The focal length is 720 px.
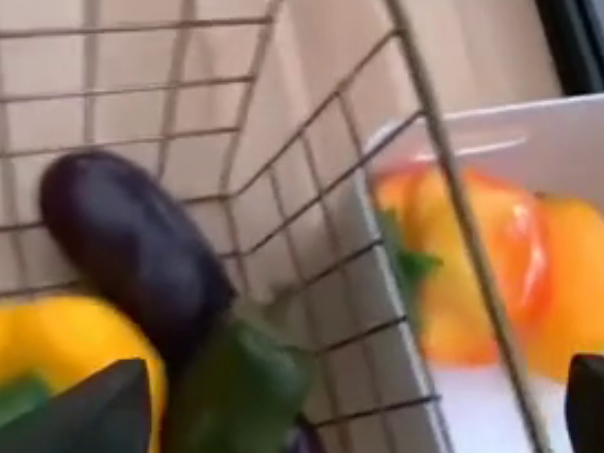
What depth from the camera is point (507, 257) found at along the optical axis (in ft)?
0.842

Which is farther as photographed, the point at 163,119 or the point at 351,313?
the point at 163,119

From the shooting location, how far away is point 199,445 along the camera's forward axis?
212mm

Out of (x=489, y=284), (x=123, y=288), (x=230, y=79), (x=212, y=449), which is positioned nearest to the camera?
(x=489, y=284)

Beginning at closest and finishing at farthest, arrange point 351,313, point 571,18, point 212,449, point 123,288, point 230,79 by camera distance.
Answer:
point 212,449
point 123,288
point 351,313
point 230,79
point 571,18

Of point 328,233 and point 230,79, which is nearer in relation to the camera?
point 328,233

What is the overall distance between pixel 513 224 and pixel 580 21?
18.6 cm

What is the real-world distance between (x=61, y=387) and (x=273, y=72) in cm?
19.3

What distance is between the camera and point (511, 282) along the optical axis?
25.6cm

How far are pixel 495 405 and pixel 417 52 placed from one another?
0.568 feet

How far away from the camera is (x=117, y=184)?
24.7cm

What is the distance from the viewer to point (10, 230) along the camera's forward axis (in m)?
0.276

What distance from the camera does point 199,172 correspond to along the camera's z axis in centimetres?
31.1

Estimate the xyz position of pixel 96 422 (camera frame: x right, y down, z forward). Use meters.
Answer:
(-0.024, 0.023, 0.081)

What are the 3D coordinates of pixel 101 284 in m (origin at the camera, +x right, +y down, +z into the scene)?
(-0.069, 0.020, 0.245)

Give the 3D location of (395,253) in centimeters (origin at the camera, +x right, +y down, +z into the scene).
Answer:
(3.1, 0.9, 24.7)

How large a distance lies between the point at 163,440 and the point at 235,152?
140 millimetres

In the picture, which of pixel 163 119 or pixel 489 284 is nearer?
pixel 489 284

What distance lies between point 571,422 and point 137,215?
0.173 meters

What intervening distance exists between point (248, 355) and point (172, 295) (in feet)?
0.131

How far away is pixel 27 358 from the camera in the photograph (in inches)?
7.59

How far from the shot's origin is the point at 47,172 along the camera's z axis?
9.79 inches

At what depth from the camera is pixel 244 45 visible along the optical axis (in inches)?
13.38
